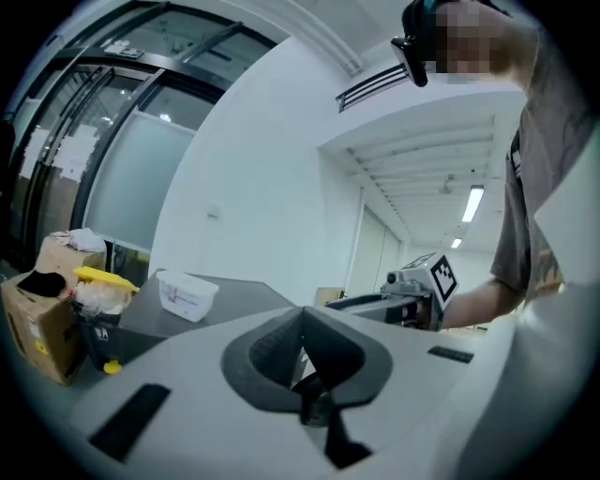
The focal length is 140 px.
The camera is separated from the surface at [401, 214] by 3.07 m.
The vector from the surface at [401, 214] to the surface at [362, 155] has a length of 2.19 m.
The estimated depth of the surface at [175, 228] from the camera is 0.82 m.
